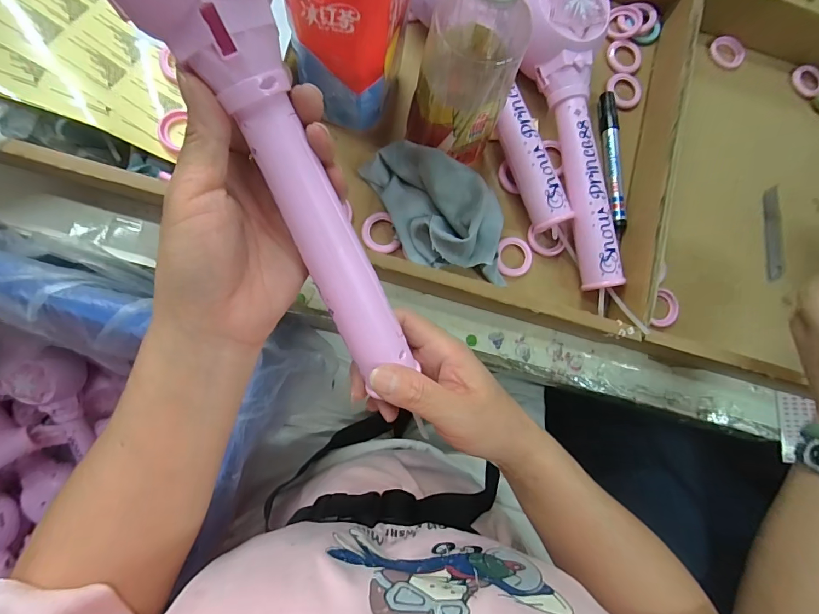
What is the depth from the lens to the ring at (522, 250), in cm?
38.7
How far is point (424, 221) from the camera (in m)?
0.340
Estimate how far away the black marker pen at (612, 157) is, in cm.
40.6
